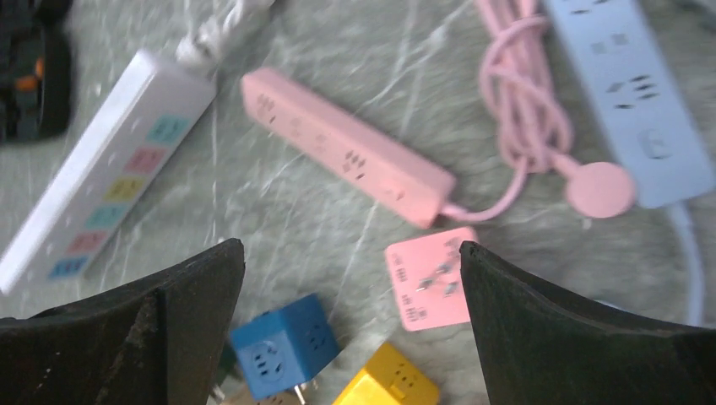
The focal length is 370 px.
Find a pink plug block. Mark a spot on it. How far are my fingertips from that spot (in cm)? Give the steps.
Where the fingertips would meet: at (350, 246), depth ≈ 14.9 cm
Pink plug block: at (431, 279), depth ≈ 24.2 cm
Forward = object depth - fingertip depth = 24.2 - 14.9 = 9.3 cm
Right of the fingertips ≈ 5.0 cm
Down from the fingertips ≈ 3.3 cm
Straight-line distance = √(forward² + right² + down²) = √(9.3² + 5.0² + 3.3²) = 11.1 cm
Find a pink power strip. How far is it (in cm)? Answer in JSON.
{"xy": [346, 155], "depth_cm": 28.9}
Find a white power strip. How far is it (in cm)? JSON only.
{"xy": [101, 212], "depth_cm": 38.5}
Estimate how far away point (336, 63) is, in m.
0.334
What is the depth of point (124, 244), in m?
0.425
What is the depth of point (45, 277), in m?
0.399
